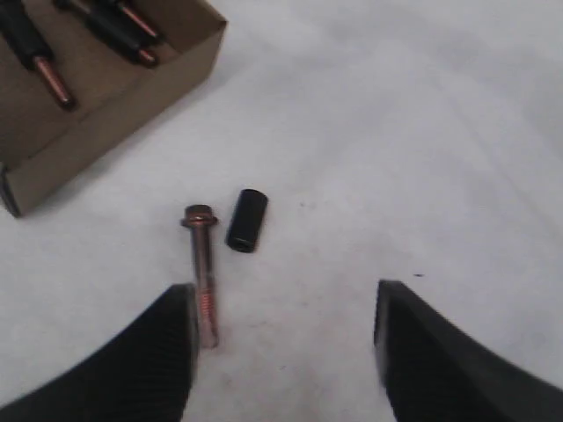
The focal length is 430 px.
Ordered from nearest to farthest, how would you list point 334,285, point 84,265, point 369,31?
point 84,265
point 334,285
point 369,31

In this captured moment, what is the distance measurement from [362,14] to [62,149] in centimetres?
30.8

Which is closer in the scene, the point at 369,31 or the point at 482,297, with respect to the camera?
the point at 482,297

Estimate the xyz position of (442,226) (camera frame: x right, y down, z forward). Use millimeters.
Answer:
(123, 26, 333)

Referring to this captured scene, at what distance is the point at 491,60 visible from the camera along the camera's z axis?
0.46 m

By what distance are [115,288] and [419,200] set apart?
0.23 m

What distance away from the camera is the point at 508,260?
34.3 cm

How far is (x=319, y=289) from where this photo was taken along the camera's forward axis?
0.887 ft

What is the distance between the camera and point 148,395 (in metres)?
0.07

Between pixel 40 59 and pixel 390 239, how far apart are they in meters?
0.25

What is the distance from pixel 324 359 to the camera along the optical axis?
25.2cm

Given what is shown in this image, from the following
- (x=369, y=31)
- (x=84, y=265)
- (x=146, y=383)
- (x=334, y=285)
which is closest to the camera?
(x=146, y=383)

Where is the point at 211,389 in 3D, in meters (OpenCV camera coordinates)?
(-0.036, 0.101, 0.224)

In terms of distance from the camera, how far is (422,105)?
38.8cm

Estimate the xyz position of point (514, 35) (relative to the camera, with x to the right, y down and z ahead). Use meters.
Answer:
(0.268, -0.181, 0.507)

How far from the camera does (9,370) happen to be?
19.7cm

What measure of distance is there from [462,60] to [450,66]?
0.02 metres

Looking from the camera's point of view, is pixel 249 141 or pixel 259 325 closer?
pixel 259 325

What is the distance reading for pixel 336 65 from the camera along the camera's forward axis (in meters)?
0.37

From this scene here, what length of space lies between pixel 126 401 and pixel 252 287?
0.623 ft

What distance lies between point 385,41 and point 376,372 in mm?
365

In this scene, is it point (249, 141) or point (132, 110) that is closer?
point (132, 110)

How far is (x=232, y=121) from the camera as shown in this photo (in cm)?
30.1
